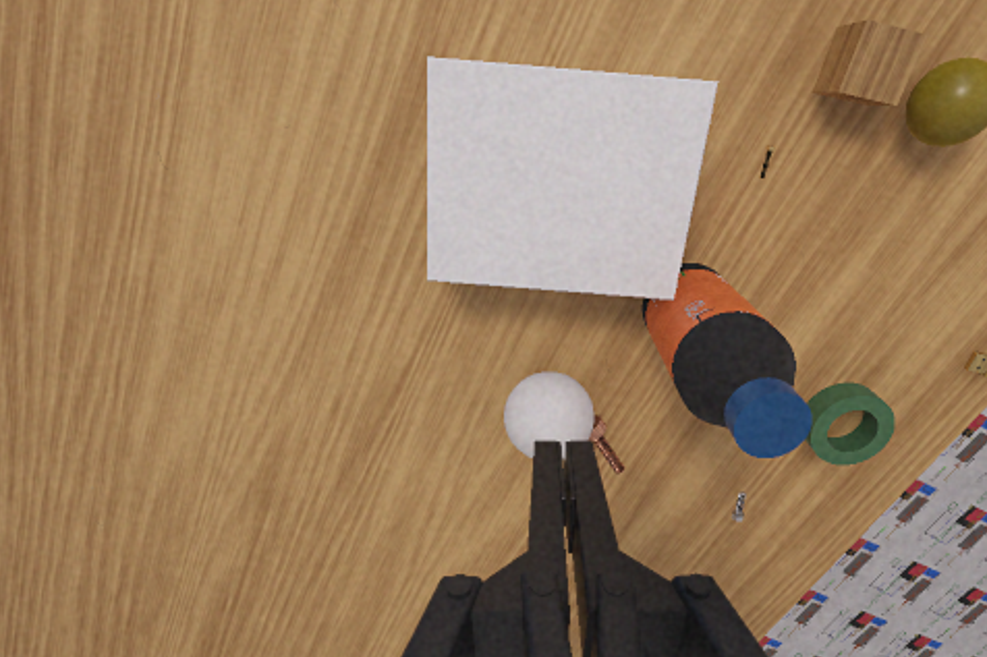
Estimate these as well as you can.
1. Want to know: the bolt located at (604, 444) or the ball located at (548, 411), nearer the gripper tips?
ball
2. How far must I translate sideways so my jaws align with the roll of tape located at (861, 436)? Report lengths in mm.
right 218
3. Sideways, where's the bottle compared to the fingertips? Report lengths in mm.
right 77
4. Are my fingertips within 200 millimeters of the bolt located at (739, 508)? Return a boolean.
false
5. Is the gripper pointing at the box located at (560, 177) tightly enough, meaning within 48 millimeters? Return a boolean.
true
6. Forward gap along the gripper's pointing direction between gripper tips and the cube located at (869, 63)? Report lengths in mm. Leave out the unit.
202
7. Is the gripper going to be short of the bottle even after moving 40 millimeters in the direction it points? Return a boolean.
true
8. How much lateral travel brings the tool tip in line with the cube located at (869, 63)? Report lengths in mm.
right 154
